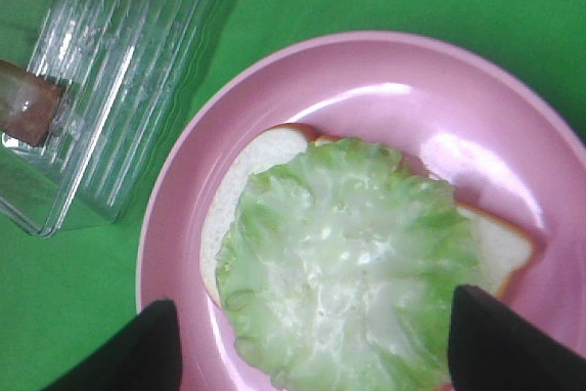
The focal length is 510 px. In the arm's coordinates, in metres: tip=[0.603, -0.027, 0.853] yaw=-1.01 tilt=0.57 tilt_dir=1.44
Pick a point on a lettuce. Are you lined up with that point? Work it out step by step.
Lettuce: pixel (350, 274)
Spot straight below the gripper: (403, 274)
Gap right in the picture ≈ -0.022 m
Gap up in the picture ≈ -0.001 m
Picture right, in the arm's axes = (cos(yaw), sin(yaw)) = (cos(-1.01), sin(-1.01)) = (0.532, -0.847)
Picture up, in the arm's axes = (-sin(yaw), cos(yaw)) = (0.847, 0.532)
Move = gap right × picture right + gap up × picture up = -0.022 × (0.532, -0.847) + (-0.001) × (0.847, 0.532) = (-0.013, 0.018) m
New position = tip + move = (0.603, -0.027) + (-0.013, 0.018) = (0.590, -0.009) m
Length of the move = √((-0.013)² + 0.018²) = 0.022 m
Lined up (within 0.02 m)? 0.022 ≥ 0.02, so no
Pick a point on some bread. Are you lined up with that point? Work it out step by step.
Bread: pixel (488, 245)
Spot straight below the gripper: (403, 274)
Gap right in the picture ≈ 0.032 m
Gap up in the picture ≈ 0.013 m
Picture right, in the arm's axes = (cos(yaw), sin(yaw)) = (cos(-1.01), sin(-1.01)) = (0.532, -0.847)
Picture up, in the arm's axes = (-sin(yaw), cos(yaw)) = (0.847, 0.532)
Move = gap right × picture right + gap up × picture up = 0.032 × (0.532, -0.847) + 0.013 × (0.847, 0.532) = (0.028, -0.020) m
New position = tip + move = (0.603, -0.027) + (0.028, -0.020) = (0.631, -0.047) m
Length of the move = √(0.028² + (-0.020)²) = 0.034 m
Lined up (within 0.02 m)? 0.034 ≥ 0.02, so no
